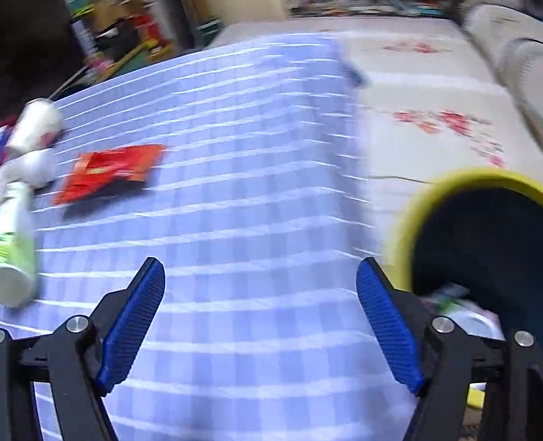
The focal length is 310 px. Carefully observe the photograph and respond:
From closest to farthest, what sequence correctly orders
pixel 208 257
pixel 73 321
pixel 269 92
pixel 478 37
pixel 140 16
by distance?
1. pixel 73 321
2. pixel 208 257
3. pixel 269 92
4. pixel 478 37
5. pixel 140 16

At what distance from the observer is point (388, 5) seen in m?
1.727

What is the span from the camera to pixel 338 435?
128mm

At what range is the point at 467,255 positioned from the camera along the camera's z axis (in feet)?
1.062

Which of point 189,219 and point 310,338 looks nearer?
point 310,338

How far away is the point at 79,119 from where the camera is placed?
0.378m

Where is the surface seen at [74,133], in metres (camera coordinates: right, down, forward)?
(-0.281, -0.117, 0.361)

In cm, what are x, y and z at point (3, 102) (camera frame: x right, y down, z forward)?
(-146.9, -59.2, 110.8)

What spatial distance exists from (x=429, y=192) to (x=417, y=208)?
23mm

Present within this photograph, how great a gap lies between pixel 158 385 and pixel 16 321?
0.158 meters

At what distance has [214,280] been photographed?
0.639 ft

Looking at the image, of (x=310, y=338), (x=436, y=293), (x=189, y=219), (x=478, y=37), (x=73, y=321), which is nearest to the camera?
(x=73, y=321)

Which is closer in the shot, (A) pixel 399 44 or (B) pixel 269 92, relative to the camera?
(B) pixel 269 92

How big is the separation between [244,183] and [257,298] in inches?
3.78

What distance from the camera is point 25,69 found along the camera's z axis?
1.188 metres

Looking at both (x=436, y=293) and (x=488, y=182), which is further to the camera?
(x=436, y=293)

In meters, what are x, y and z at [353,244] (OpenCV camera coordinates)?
(0.055, 0.016, 0.201)

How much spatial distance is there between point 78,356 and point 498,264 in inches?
15.85

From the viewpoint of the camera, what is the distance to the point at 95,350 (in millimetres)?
66

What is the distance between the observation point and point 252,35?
190.0 centimetres

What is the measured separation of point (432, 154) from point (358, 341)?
3.032 ft

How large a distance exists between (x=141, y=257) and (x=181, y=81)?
25.1 cm

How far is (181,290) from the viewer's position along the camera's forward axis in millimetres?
194
